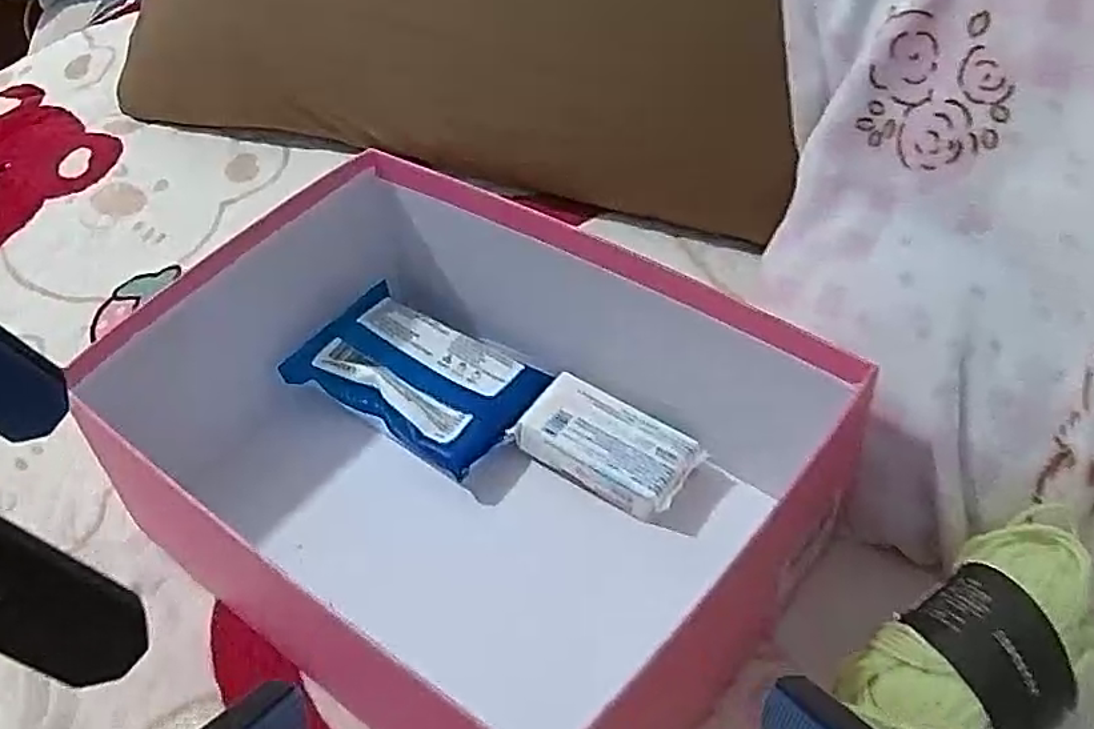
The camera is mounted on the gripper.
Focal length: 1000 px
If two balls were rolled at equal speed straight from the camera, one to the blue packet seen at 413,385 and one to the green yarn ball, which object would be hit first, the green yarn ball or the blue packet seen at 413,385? The green yarn ball.
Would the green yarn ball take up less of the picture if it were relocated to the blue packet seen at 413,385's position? Yes.
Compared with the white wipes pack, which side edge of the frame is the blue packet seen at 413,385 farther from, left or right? Right.
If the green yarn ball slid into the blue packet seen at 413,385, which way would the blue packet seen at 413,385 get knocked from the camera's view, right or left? Left.
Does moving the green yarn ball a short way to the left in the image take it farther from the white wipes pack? No.
